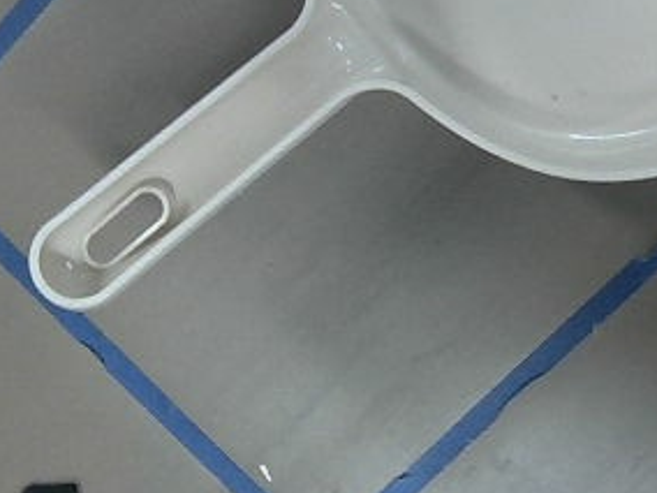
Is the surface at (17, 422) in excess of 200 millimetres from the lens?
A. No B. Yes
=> B
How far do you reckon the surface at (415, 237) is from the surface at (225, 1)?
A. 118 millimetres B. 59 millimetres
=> A
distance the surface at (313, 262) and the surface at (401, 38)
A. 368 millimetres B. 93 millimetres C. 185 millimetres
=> B
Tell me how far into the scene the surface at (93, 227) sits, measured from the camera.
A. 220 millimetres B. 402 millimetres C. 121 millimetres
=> B
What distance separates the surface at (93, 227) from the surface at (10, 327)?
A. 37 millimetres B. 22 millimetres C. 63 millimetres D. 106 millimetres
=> C
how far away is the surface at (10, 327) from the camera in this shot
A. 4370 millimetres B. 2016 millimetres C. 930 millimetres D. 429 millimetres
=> D
